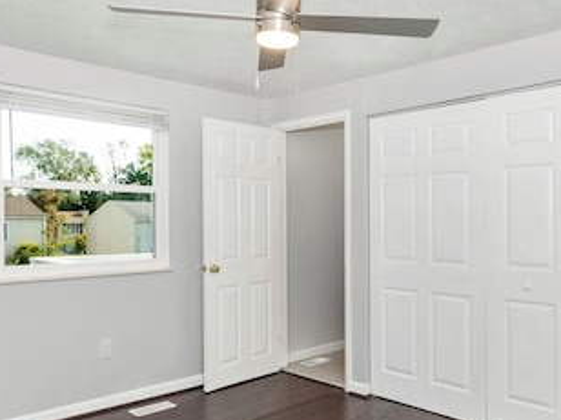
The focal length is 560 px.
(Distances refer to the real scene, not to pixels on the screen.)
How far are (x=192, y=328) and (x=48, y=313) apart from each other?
1123 millimetres

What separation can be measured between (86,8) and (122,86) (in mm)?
1173

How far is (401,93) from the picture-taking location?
393 cm

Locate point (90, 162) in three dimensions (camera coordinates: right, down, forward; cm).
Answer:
(-131, -32, 398)

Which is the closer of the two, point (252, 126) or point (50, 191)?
point (50, 191)

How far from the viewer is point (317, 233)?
534 centimetres

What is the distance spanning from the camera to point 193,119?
4.45 metres

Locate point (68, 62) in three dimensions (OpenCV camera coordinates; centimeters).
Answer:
(-138, -95, 380)

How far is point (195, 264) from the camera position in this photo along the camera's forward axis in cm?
445

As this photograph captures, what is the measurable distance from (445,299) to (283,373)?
5.54 feet

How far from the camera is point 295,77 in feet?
13.7

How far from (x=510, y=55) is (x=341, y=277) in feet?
9.21

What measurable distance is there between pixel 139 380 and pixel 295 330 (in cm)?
157

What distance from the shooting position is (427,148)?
381cm

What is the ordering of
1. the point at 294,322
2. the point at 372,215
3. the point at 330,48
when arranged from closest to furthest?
the point at 330,48, the point at 372,215, the point at 294,322

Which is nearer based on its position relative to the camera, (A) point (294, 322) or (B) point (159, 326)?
(B) point (159, 326)

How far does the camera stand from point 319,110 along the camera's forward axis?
4466 millimetres

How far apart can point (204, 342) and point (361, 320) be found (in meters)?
1.20

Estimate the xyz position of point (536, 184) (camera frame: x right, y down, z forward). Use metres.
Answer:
(1.50, -0.14, 3.25)

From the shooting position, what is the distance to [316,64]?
382 cm

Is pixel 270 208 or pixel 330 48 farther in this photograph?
pixel 270 208

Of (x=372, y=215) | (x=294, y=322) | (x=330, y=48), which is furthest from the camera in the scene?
(x=294, y=322)

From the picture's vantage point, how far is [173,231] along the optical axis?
4.32m
